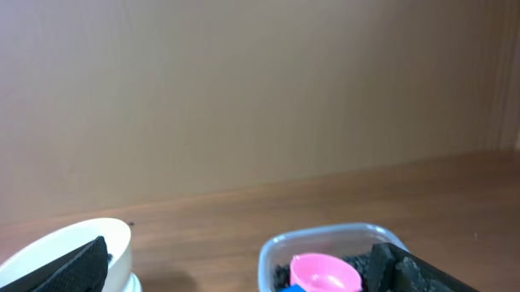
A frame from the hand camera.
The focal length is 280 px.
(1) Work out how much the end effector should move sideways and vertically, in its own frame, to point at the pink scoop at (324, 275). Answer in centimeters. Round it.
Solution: right 9 centimeters, then down 19 centimeters
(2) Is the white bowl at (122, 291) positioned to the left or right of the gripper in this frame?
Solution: left
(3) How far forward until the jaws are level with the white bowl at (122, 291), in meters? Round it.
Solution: 0.17 meters
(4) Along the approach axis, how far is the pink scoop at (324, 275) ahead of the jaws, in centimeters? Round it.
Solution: 16 centimeters
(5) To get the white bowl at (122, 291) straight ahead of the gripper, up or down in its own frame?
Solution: down
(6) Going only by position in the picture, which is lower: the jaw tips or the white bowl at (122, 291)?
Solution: the white bowl at (122, 291)
